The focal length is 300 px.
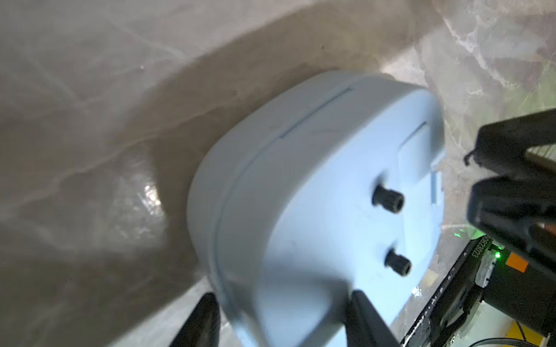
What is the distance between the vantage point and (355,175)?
0.081 meters

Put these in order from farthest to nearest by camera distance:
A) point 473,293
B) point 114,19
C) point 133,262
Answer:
point 473,293 > point 133,262 > point 114,19

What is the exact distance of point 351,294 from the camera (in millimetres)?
97

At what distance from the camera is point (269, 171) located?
76mm

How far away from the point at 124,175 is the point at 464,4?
0.199 metres

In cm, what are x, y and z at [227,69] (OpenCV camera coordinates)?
(-1.5, -3.0, 9.1)

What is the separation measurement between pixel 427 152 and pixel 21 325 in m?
0.123

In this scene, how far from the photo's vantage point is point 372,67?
0.438 ft

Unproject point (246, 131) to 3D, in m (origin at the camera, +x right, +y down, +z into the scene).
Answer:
(-0.009, -0.012, 0.089)

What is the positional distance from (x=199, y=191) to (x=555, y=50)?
0.434 m

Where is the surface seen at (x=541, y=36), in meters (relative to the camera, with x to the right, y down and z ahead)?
(0.257, -0.126, 0.280)

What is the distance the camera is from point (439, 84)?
17.8cm

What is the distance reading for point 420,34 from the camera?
0.490 ft

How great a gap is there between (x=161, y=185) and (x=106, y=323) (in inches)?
1.60

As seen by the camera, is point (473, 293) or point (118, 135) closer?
point (118, 135)

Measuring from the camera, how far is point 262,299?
0.242ft

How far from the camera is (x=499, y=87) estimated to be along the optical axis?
0.245 m

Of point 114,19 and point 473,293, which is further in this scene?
point 473,293

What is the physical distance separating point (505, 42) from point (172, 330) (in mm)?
282

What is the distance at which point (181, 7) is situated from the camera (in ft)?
0.251

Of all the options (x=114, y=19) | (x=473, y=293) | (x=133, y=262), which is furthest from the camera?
(x=473, y=293)

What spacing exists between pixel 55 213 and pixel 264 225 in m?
0.051
